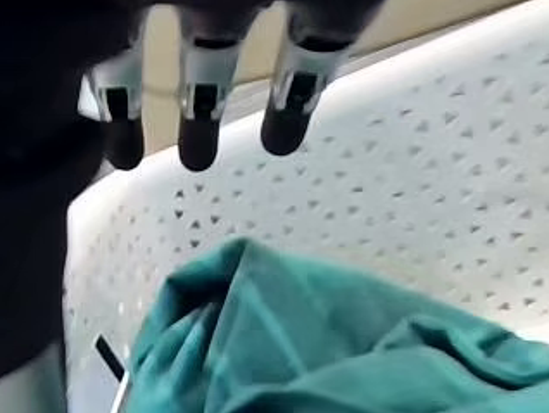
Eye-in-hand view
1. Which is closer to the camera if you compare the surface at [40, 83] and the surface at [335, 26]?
the surface at [40, 83]
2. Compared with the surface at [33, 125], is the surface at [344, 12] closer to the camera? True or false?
false
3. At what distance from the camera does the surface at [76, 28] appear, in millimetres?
48 mm
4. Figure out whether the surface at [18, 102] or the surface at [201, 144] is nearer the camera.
the surface at [18, 102]
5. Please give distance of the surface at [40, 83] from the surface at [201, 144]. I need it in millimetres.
118 mm
